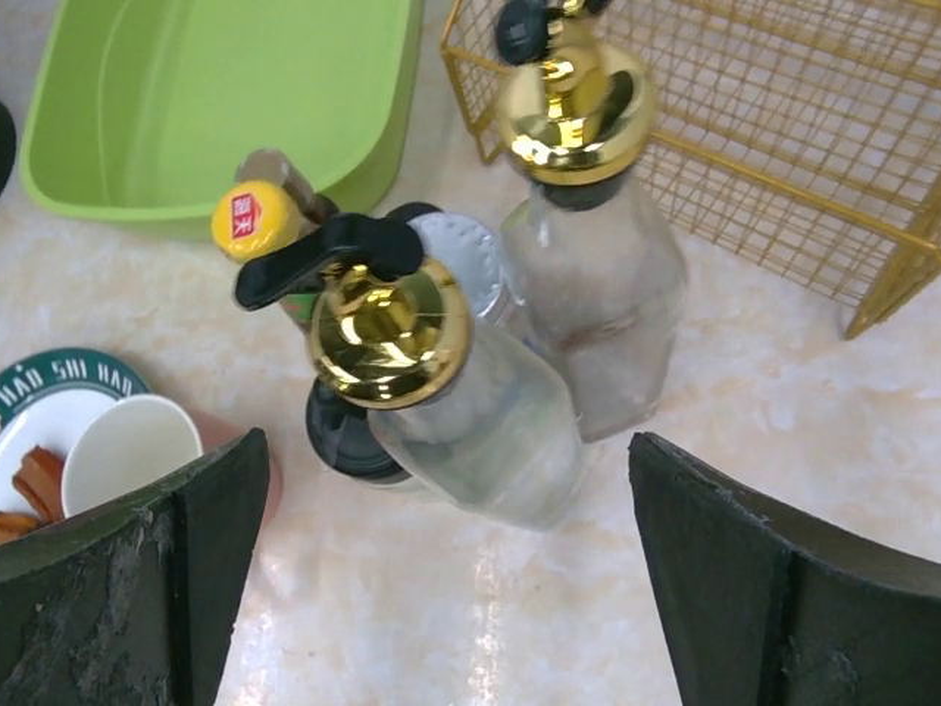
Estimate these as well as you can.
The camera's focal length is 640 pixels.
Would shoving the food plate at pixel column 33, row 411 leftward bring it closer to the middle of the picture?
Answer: no
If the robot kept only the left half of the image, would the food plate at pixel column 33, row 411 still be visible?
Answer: yes
